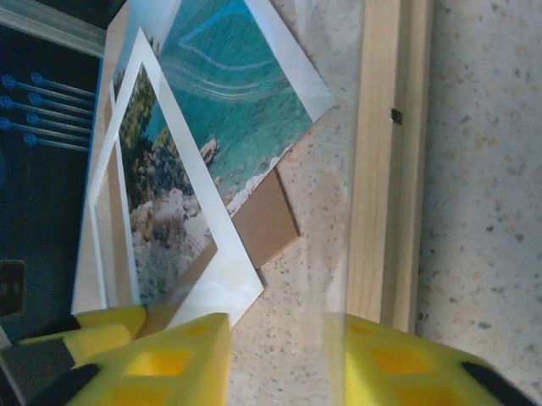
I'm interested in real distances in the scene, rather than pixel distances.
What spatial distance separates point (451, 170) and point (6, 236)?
710 mm

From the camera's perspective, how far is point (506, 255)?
106 mm

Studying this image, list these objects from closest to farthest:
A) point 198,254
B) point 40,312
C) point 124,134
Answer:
point 198,254 → point 124,134 → point 40,312

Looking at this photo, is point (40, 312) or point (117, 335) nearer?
point (117, 335)

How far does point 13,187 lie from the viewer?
58.4 centimetres

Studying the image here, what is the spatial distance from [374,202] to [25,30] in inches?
28.34

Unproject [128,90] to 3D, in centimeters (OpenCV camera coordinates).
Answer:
(-19.3, -15.7, 44.3)

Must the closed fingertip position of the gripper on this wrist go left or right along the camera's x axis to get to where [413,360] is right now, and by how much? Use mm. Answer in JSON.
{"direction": "right", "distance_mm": 27}

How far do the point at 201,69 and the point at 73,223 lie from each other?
51.5 cm

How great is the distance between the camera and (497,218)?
108mm

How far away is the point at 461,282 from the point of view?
0.376 feet

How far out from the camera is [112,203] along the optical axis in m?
0.448

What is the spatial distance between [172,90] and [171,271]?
0.177m

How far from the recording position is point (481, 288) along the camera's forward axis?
0.110 meters

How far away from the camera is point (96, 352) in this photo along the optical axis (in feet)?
0.674

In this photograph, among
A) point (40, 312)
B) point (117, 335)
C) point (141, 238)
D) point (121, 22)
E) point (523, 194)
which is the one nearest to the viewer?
point (523, 194)

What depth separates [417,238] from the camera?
0.379 feet

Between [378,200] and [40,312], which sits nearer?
[378,200]

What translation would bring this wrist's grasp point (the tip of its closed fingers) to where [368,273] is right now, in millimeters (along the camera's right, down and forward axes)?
(33, -11, 23)

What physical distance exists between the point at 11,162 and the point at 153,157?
1.356 feet

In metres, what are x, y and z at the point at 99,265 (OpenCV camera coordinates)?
(-0.247, 0.084, 0.470)

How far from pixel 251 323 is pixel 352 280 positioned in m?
0.099

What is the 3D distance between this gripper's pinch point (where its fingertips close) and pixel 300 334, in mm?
83

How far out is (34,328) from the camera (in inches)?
24.00

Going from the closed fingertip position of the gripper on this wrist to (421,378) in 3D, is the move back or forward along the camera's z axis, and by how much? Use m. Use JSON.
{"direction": "back", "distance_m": 0.035}

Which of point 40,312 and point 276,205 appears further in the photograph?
point 40,312

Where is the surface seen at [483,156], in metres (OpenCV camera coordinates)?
(0.073, -0.017, 0.113)
